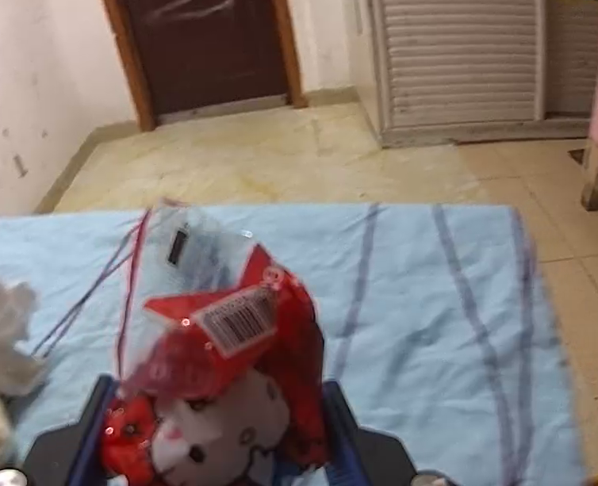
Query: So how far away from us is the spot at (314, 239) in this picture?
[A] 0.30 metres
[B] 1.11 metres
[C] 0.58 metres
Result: [A] 0.30 metres
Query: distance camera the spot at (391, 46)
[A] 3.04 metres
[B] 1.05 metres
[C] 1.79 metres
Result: [C] 1.79 metres
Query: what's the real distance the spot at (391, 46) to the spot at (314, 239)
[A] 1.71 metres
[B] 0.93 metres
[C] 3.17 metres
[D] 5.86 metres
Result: [A] 1.71 metres
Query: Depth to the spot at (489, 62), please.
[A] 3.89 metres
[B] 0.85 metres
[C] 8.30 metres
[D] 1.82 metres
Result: [D] 1.82 metres
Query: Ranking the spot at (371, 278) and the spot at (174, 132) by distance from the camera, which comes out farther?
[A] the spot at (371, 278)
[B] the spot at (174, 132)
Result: [B] the spot at (174, 132)
